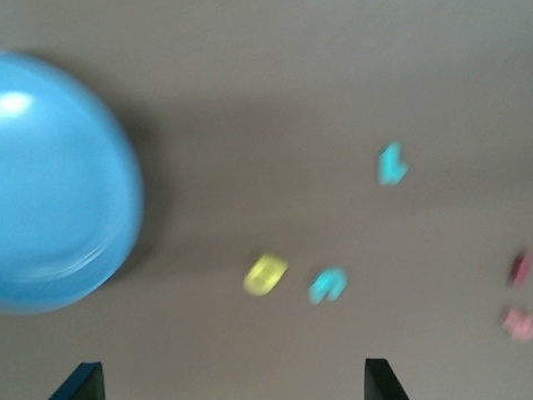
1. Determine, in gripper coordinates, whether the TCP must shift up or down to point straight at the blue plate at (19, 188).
up
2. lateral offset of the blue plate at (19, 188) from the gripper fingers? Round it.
left 18 cm
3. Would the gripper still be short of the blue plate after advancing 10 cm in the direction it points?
yes
